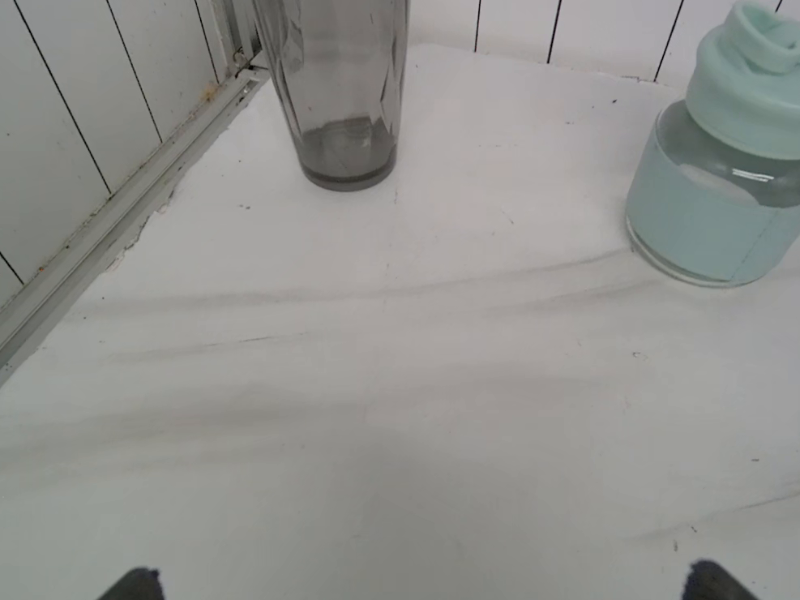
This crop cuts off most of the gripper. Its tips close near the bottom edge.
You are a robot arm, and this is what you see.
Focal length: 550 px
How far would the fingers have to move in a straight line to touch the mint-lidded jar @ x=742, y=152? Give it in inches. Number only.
8.4
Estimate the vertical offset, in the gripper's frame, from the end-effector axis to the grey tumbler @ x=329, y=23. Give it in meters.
0.072 up
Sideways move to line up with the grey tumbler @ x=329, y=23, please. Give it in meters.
0.034 left
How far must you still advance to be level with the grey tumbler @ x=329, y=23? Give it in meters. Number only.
0.204
